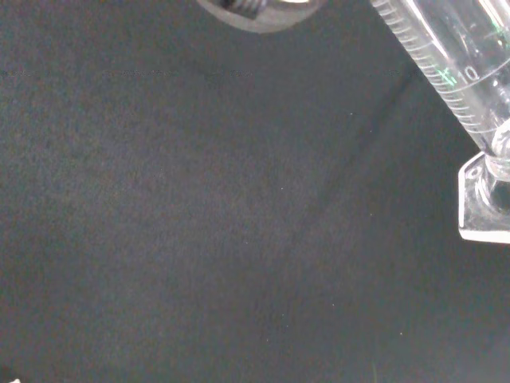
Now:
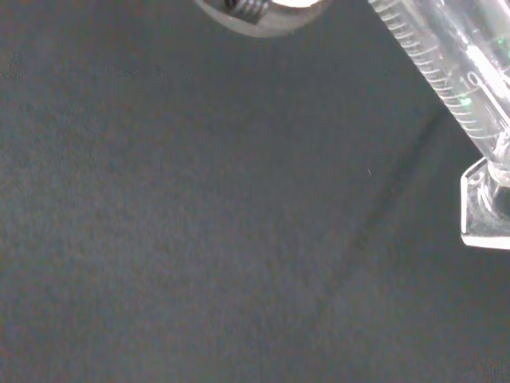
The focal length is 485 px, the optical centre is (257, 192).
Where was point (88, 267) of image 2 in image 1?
[66, 207]
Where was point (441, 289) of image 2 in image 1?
[403, 221]
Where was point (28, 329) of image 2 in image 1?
[5, 267]
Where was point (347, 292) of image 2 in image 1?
[320, 226]
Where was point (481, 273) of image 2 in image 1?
[440, 206]
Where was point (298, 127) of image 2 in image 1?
[285, 65]
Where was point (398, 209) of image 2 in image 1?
[373, 149]
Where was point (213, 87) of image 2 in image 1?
[199, 19]
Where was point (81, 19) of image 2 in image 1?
out of view
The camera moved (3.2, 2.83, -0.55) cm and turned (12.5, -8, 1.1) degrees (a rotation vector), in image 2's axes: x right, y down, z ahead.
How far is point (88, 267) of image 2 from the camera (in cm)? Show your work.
In image 1: (66, 207)
Lens distortion: small
With the camera's turn undone = (66, 207) rotated by (-12.5, 8, -1.1) degrees = (138, 315)
Shift in x = 138 - 88 = 50 px
Pixels from centre = 138 - 257 = -119 px
Depth = (focal length * move right - pixels from centre * move ahead) / shift = (485 * 3.2 - (-119) * (-0.55)) / 50 = (1552 - 65.45) / 50 = 1486.55 / 50 = 29.7 cm
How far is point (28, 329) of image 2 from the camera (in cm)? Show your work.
In image 1: (5, 267)
Lens distortion: small
With the camera's turn undone = (5, 267) rotated by (-12.5, 8, -1.1) degrees = (76, 377)
Shift in x = 76 - 28 = 48 px
Pixels from centre = 76 - 257 = -181 px
Depth = (focal length * move right - pixels from centre * move ahead) / shift = (485 * 3.2 - (-181) * (-0.55)) / 48 = (1552 - 99.55) / 48 = 1452.45 / 48 = 30.3 cm
